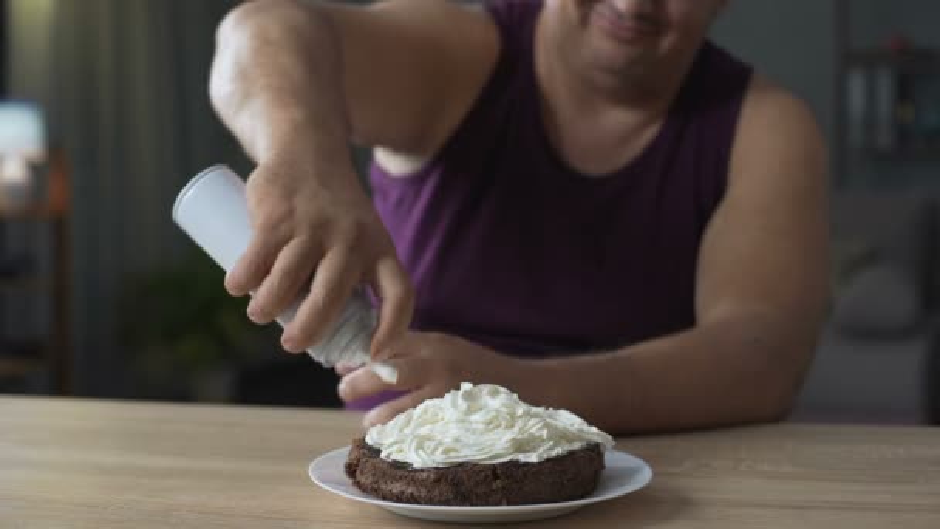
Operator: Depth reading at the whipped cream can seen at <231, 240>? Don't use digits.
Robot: one hundred fifty-seven centimetres
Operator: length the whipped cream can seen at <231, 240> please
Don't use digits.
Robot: twenty-three centimetres
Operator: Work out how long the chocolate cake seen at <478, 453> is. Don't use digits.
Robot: twenty centimetres
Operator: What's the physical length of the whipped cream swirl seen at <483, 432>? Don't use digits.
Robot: eighteen centimetres
